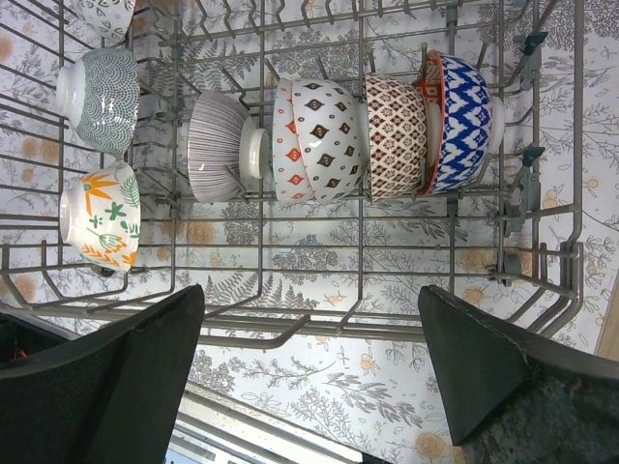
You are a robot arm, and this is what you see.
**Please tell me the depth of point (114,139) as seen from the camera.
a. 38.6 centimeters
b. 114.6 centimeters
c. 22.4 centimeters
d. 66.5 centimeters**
a. 38.6 centimeters

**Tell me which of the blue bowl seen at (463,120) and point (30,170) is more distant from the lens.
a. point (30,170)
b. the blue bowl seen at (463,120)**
a. point (30,170)

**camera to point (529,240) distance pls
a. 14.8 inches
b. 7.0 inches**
a. 14.8 inches

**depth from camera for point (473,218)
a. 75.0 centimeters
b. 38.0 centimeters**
b. 38.0 centimeters

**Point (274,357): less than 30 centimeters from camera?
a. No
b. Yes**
a. No

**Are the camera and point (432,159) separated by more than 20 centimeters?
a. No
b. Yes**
b. Yes

